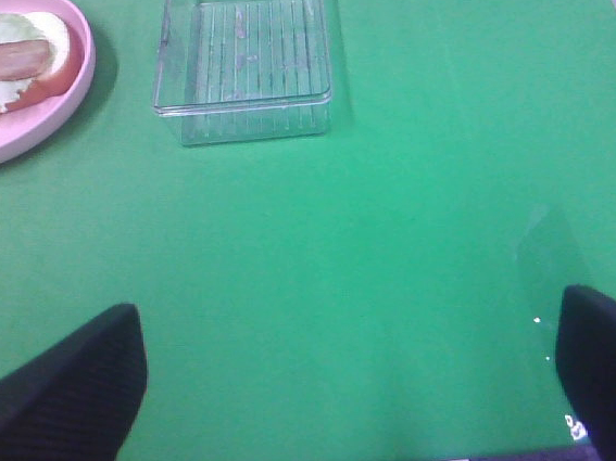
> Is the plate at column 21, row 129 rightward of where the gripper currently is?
no
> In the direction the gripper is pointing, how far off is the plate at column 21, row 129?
about 33 centimetres
